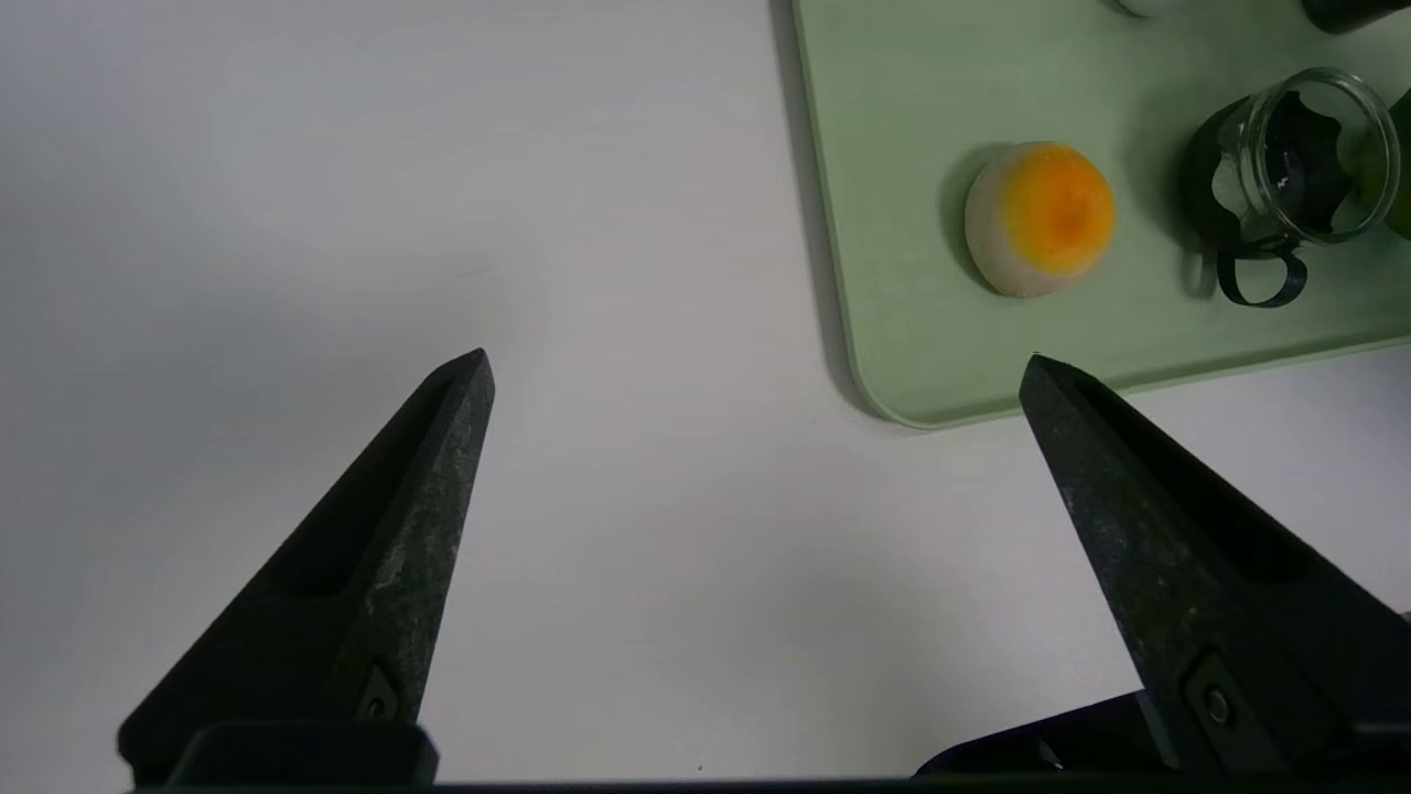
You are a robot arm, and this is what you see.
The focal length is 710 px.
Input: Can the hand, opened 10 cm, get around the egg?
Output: Yes.
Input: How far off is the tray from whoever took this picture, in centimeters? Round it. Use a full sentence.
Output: The tray lies at roughly 32 cm from the camera.
